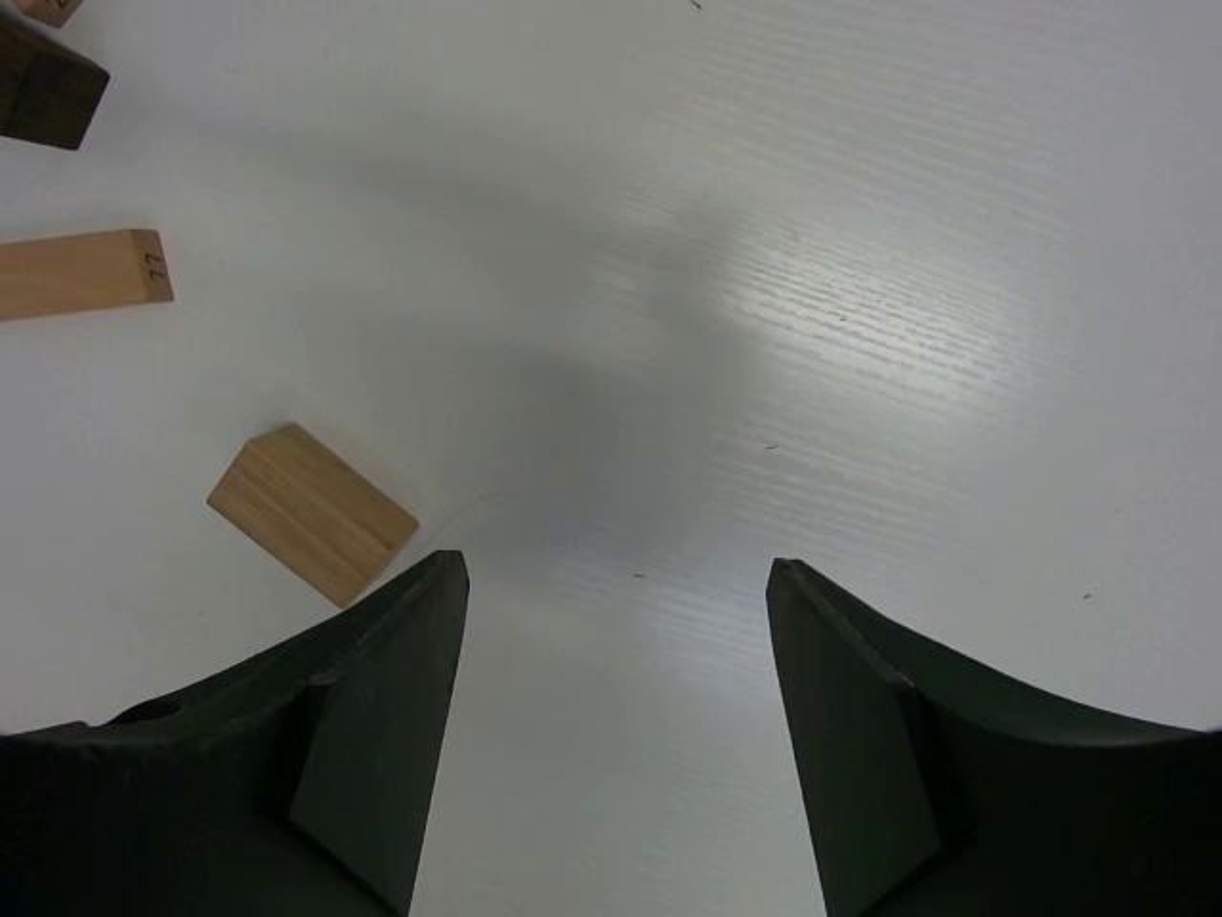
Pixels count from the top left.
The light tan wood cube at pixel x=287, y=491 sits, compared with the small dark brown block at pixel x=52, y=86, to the right in the photo.
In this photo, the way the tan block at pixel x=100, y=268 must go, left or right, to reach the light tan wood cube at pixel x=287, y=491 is right.
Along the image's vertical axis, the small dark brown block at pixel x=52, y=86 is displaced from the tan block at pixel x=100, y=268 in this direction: up.
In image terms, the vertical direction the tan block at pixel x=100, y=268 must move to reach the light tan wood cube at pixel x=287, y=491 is down.
